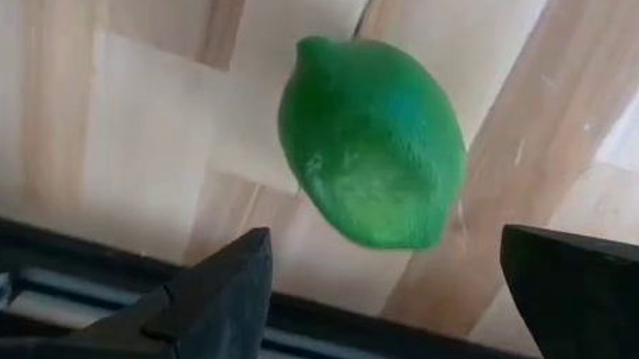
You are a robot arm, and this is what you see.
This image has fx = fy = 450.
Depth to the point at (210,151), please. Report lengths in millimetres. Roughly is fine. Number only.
173
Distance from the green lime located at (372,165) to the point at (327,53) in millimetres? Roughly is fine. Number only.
34
